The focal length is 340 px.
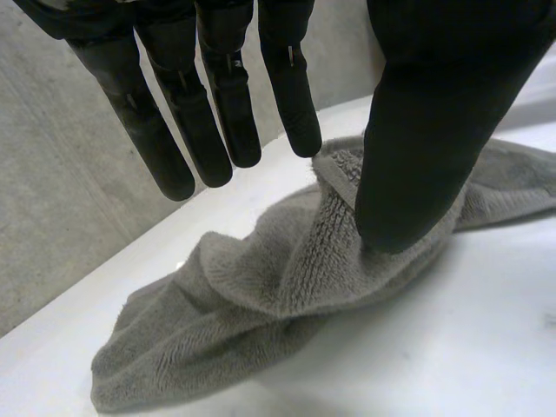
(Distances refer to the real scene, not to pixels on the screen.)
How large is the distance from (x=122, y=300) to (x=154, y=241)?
0.187 metres

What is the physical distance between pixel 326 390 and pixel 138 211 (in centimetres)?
59.4

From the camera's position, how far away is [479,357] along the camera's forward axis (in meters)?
0.177

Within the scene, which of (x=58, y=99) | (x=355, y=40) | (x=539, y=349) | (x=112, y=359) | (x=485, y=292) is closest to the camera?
(x=539, y=349)

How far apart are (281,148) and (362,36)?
2.430 feet

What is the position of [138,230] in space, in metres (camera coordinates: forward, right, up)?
(0.693, -0.286, -0.039)

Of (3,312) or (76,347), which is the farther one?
(3,312)

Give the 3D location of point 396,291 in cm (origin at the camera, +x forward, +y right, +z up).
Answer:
(23.6, 8.2, -5.6)

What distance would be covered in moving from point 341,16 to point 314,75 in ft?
0.946

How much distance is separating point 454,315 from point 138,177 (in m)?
0.642

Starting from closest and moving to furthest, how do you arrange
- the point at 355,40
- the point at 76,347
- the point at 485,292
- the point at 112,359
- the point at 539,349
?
1. the point at 539,349
2. the point at 485,292
3. the point at 112,359
4. the point at 76,347
5. the point at 355,40

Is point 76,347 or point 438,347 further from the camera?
point 76,347

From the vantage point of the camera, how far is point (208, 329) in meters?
0.232

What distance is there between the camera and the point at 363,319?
0.234 m

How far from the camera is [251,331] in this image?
0.235 m

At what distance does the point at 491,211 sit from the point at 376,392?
16.1 centimetres

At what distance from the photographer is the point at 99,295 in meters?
0.504

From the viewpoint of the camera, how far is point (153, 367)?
0.244 metres

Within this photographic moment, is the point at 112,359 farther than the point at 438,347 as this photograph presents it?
Yes

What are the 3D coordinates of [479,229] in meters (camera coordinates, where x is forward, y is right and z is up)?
(0.259, 0.154, -0.014)

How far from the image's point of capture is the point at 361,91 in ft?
4.115

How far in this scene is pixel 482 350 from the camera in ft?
0.588

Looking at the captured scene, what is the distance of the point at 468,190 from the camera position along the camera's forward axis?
0.262 meters
